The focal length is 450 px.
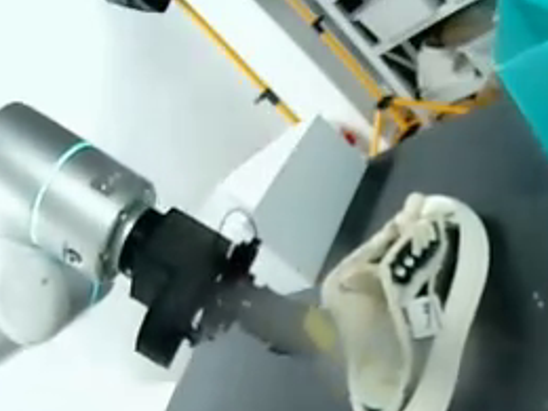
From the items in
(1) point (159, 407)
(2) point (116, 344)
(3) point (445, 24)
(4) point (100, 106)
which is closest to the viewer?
(1) point (159, 407)

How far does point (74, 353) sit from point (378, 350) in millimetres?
1494

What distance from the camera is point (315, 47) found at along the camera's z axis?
7.989 ft

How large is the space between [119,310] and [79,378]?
0.308 metres

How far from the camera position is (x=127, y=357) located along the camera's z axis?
5.306ft

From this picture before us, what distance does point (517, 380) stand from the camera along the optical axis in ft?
0.918

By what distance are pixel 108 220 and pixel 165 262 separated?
57 millimetres

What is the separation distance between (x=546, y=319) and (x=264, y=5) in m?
2.366

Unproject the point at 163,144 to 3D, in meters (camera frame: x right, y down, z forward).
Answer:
(-0.516, -0.282, 1.991)

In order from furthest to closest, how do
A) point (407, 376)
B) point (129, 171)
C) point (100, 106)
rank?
point (100, 106) → point (129, 171) → point (407, 376)

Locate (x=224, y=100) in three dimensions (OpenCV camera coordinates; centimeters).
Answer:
(-27.0, -52.3, 220.5)

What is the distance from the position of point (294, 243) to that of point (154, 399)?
1.015 metres

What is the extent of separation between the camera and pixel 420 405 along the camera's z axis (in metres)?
0.313

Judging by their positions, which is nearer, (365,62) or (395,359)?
(395,359)

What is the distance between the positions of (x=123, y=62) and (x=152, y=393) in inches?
55.80

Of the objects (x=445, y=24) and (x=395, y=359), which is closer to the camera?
(x=395, y=359)

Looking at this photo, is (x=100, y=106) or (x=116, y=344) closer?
(x=116, y=344)

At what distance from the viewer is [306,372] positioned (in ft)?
1.695

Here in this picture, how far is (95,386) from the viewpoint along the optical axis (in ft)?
4.961

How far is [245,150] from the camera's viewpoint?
7.272 feet

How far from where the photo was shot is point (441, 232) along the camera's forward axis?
0.384 meters

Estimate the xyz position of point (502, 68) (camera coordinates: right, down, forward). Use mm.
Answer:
(179, -121, 324)

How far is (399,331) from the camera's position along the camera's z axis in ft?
1.090
